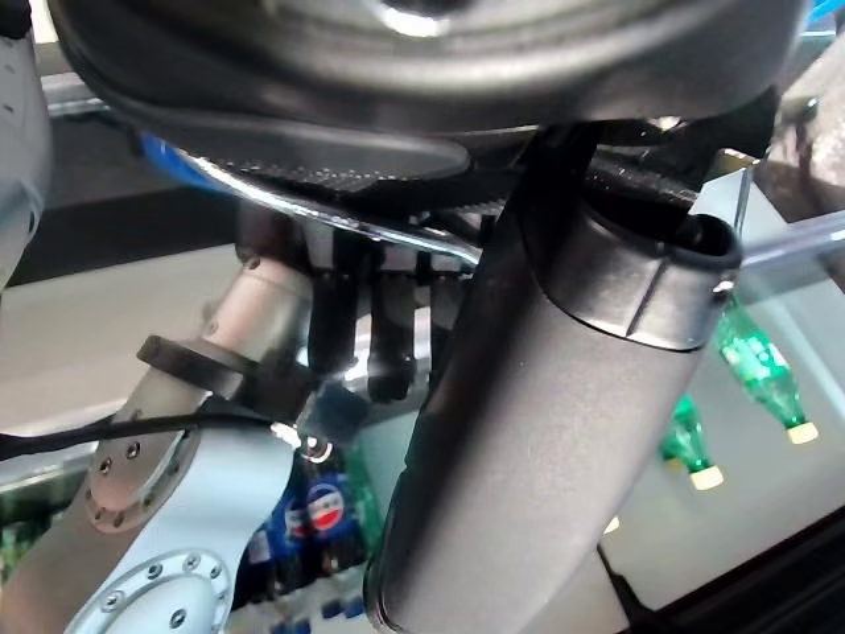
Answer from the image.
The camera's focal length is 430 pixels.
If a sideways scanning beam hits the green bottle seen at (x=755, y=359) after the blue label seen at (x=333, y=521), is it travelling toward the right or left?
[a] right
[b] left
[a]
If you packed items into a bag while scanning the picture left to right, would the blue label seen at (x=333, y=521) go in after the green bottle seen at (x=755, y=359)?
[a] no
[b] yes
[a]
